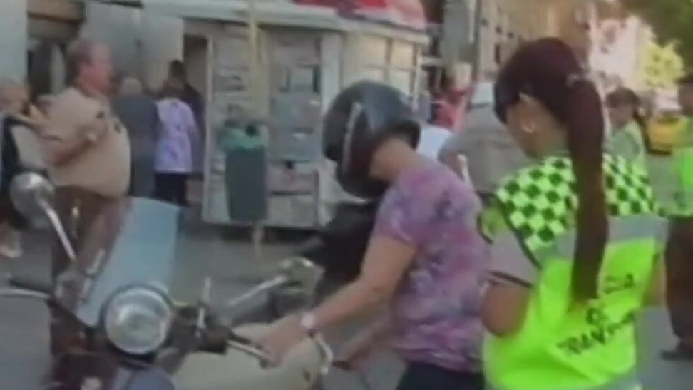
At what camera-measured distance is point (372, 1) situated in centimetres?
419

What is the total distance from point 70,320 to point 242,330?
460 mm

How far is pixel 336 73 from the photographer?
4107 millimetres

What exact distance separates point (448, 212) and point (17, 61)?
203 inches

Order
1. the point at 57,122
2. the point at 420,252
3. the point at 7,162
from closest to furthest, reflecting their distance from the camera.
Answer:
1. the point at 420,252
2. the point at 57,122
3. the point at 7,162

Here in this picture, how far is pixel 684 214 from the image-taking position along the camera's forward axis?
3.31 metres

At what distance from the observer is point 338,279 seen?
14.0 ft

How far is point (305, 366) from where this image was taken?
13.8 feet

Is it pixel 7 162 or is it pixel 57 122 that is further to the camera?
pixel 7 162

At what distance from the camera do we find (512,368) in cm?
315

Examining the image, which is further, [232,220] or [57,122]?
[57,122]

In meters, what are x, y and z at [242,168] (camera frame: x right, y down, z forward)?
(-0.27, -0.07, 4.61)

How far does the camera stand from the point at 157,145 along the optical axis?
4375 millimetres

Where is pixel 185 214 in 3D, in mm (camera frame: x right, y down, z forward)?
(-346, 41, 3783)

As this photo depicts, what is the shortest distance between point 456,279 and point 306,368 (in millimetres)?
549

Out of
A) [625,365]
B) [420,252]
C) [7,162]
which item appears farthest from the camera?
[7,162]

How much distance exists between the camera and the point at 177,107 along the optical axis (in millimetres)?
4368

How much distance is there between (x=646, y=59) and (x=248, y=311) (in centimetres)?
112

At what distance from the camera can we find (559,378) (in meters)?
3.13

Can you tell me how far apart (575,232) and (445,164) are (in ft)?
2.88

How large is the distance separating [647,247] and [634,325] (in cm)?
18

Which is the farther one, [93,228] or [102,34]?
[102,34]

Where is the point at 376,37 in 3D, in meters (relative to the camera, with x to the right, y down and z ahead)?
(0.07, -0.36, 3.99)
